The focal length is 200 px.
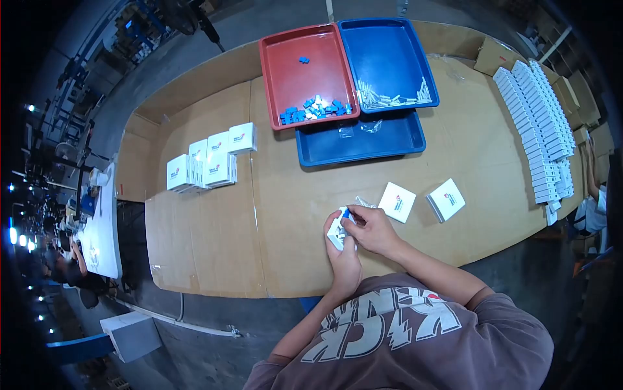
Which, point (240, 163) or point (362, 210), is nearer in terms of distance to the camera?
point (362, 210)

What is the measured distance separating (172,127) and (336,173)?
2.341ft

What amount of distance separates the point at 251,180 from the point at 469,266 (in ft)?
2.359

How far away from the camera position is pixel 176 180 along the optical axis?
1.498 ft

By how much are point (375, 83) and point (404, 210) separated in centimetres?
36.4

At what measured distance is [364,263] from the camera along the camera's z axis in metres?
0.486

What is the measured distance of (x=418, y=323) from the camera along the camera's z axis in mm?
219

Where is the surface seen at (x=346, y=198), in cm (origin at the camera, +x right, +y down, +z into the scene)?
(7.9, -0.5, 52.8)

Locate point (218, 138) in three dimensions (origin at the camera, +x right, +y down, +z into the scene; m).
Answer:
(-0.319, -0.199, 0.570)

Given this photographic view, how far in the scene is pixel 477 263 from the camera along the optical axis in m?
0.444

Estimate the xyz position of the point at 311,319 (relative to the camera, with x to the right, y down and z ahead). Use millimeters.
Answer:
(-12, 257, 379)

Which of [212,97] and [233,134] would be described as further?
[212,97]

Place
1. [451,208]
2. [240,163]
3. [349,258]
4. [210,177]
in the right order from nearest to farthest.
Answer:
[349,258]
[451,208]
[210,177]
[240,163]

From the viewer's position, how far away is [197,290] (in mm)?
555

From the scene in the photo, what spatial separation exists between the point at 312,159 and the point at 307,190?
87 millimetres

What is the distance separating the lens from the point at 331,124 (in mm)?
550

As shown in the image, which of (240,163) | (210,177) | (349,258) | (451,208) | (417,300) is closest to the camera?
(417,300)

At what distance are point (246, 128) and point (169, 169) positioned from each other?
271 mm

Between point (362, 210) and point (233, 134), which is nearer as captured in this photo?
point (362, 210)

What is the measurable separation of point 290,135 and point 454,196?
0.505 metres

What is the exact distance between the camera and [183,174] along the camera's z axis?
45.6 centimetres

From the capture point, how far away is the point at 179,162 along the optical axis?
0.459m

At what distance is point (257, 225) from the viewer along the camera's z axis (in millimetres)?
559
